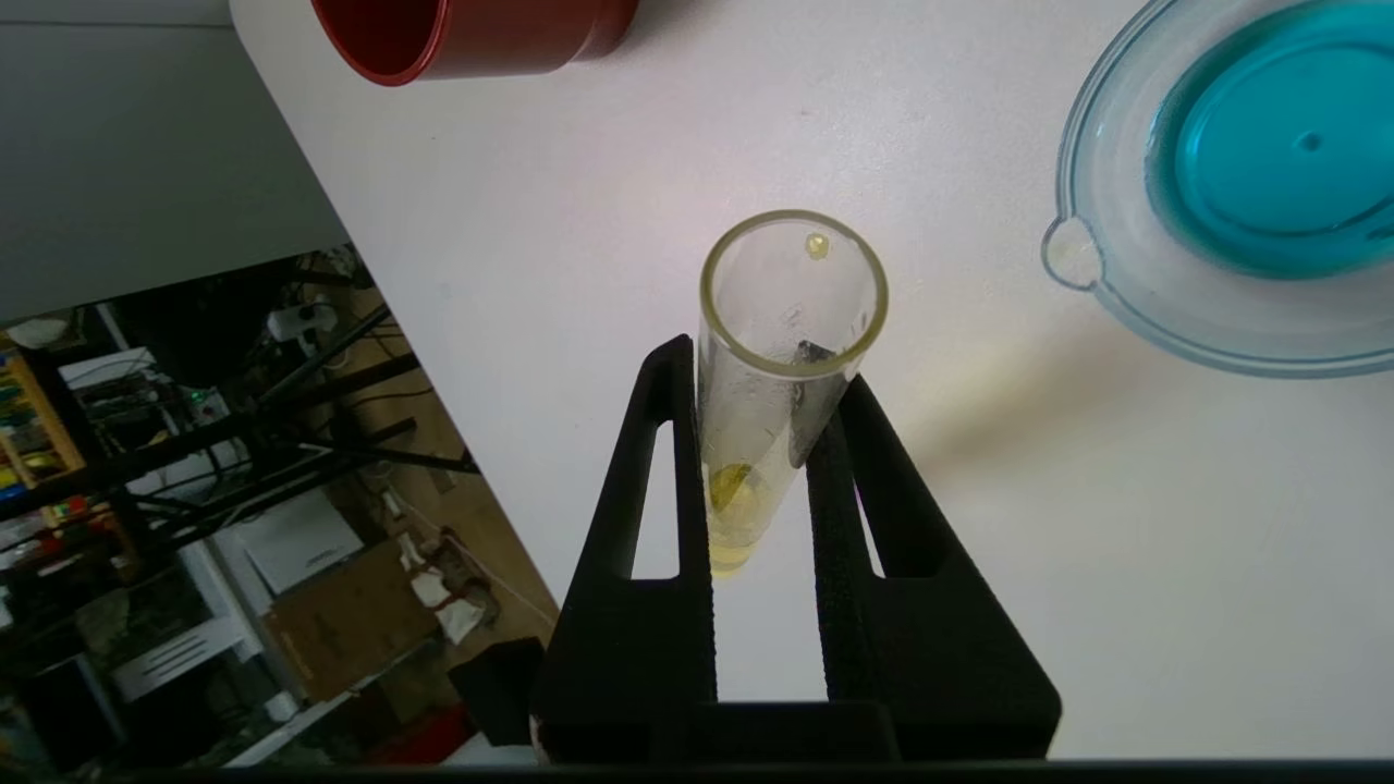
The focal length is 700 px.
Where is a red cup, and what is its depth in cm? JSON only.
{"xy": [404, 39], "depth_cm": 24.5}
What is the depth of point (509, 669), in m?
2.17
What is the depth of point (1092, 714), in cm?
24.9
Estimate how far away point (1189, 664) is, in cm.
22.2
